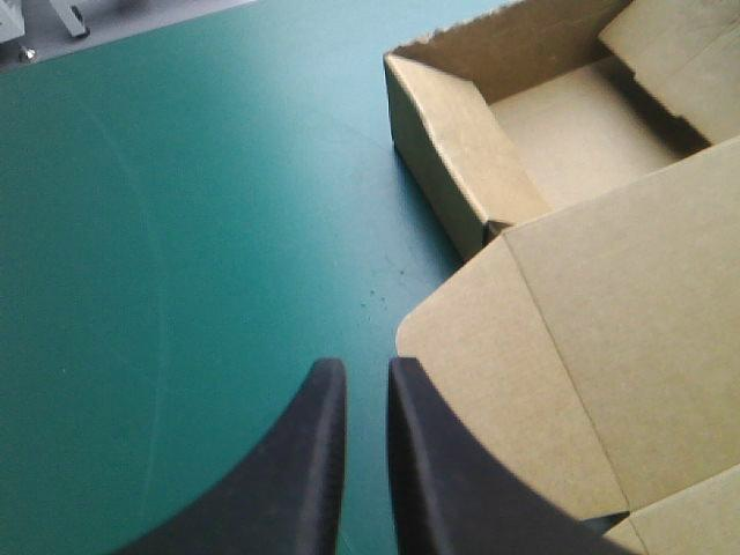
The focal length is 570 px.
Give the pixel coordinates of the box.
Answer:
(601, 301)

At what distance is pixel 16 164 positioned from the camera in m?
0.57

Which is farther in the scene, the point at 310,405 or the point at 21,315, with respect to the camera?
the point at 21,315

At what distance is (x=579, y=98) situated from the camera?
1.747ft

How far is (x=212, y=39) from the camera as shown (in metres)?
0.64

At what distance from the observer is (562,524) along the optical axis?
6.5 cm

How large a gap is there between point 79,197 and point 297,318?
25.5 centimetres

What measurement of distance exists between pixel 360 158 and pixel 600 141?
212 mm

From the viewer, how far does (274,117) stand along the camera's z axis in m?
0.57

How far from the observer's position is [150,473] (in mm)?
397

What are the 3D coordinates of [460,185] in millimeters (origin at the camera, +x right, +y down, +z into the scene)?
(61, -40, 365)

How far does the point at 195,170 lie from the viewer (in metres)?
0.54

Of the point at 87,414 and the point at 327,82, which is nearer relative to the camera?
the point at 87,414

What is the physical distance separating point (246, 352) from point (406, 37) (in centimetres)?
37.4

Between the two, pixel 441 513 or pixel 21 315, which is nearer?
pixel 441 513

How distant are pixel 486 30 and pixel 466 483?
0.45 m

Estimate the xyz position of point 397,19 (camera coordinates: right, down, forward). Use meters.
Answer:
(0.035, -0.251, 0.628)

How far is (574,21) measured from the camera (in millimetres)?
496
